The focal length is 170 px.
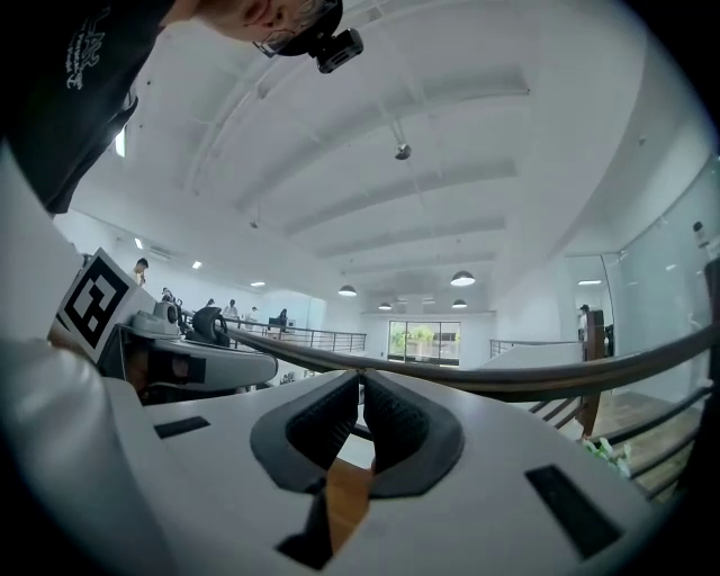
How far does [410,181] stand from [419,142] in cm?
85.1

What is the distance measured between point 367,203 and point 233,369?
3864mm

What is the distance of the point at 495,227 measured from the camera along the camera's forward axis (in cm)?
339.6

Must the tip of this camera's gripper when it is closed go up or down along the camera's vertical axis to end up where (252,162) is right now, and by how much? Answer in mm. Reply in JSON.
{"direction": "up", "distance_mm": 2330}

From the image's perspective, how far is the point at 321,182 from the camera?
10.084ft

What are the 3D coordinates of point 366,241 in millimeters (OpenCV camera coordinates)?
(136, -1396, 5024)

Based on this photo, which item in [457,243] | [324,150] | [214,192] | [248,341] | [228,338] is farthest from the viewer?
[457,243]

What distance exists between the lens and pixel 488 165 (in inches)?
85.61

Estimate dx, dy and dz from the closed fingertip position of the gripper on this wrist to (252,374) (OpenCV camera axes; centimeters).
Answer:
(-8.3, 1.9, 1.2)

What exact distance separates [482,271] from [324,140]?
5.778m

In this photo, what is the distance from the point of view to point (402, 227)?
4.266 meters

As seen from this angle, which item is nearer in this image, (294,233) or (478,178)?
(478,178)

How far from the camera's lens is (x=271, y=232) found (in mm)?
4558

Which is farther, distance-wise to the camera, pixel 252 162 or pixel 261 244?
pixel 261 244

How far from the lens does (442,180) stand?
2.705 m

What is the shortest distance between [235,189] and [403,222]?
3986 millimetres

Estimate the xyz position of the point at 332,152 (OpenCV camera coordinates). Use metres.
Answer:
(-0.451, -2.089, 2.208)

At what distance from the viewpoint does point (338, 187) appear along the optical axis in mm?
3192

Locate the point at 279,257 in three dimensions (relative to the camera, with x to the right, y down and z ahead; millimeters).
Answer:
(-2928, -1091, 5689)

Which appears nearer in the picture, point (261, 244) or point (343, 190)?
point (343, 190)

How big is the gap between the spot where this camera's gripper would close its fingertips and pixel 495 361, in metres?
2.040

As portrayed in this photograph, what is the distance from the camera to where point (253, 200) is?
10.862 ft

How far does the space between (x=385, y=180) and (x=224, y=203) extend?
3.815 meters

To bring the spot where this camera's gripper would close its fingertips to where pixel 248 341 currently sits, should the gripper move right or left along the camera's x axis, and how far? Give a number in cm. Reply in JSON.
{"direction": "left", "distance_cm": 62.6}

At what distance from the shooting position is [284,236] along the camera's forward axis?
486.0cm

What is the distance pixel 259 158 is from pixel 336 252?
11.734ft

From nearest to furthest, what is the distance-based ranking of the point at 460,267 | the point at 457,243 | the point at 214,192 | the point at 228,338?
the point at 228,338 → the point at 214,192 → the point at 457,243 → the point at 460,267
